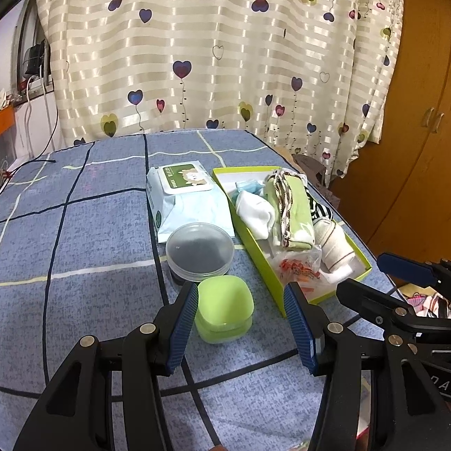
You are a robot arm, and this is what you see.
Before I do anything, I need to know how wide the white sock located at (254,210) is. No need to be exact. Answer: 4 cm
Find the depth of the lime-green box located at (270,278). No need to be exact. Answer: 24 cm
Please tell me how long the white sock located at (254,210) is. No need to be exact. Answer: 6 cm
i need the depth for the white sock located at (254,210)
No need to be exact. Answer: 27 cm
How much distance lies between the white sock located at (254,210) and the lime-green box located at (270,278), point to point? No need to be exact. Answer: 9 cm
